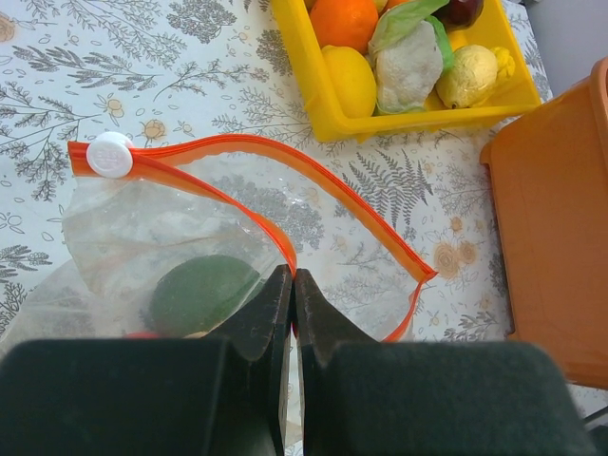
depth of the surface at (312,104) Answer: ~39.1 cm
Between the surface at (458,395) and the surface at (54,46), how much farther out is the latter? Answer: ~28.5 cm
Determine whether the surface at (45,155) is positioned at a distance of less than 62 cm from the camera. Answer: Yes
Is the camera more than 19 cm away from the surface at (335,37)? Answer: Yes
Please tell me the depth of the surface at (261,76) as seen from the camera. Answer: ~40.1 cm
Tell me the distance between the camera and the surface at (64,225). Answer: ~27.9 cm
